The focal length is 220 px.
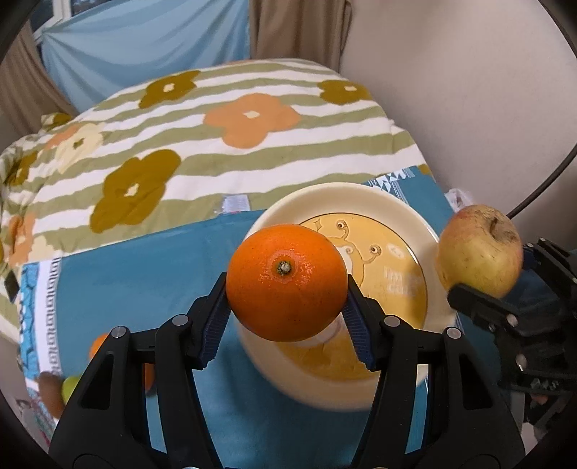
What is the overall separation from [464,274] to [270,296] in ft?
0.363

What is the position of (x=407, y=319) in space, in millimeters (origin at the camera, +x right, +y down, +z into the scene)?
(110, 91, 168)

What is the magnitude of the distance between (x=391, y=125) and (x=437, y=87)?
10.97 inches

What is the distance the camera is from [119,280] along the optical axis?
0.573 feet

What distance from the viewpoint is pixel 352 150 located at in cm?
55.0

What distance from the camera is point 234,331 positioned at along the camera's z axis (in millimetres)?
164

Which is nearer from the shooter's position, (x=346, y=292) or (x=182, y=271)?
(x=346, y=292)

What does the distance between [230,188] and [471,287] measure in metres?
0.468

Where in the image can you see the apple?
[480,249]

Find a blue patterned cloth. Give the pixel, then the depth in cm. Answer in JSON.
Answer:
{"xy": [144, 267], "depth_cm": 18.6}

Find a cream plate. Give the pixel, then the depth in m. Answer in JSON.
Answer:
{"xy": [361, 197], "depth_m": 0.212}

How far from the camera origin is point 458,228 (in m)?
0.109

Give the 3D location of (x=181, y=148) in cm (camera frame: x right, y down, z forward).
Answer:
(-28.5, -19.5, 52.5)

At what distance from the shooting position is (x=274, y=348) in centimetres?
14.9

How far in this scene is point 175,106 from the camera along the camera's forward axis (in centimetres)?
64.1

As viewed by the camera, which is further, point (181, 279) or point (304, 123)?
point (304, 123)

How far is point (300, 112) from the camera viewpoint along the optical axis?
641 millimetres

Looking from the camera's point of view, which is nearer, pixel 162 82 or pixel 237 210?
pixel 237 210

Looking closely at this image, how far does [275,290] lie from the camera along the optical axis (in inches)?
3.11

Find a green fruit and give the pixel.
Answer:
(70, 388)
